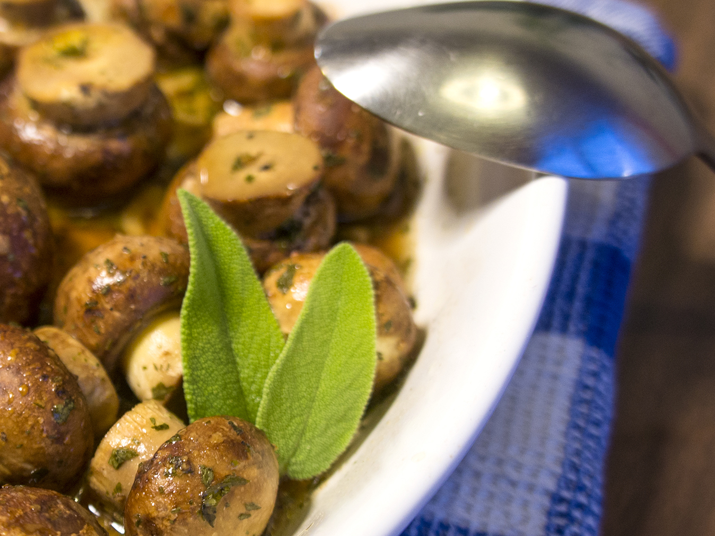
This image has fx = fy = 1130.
gripper aperture needed for the green sage leaf pair?
Answer: 1.4in.
From this photo, how wide is the sage leaf at pixel column 322, row 368?
Answer: 0.6in.
How big is the sage leaf at pixel column 322, row 368 along its longest side?
Answer: 1.5in.
distance camera the green sage leaf pair
Answer: 7.5in.
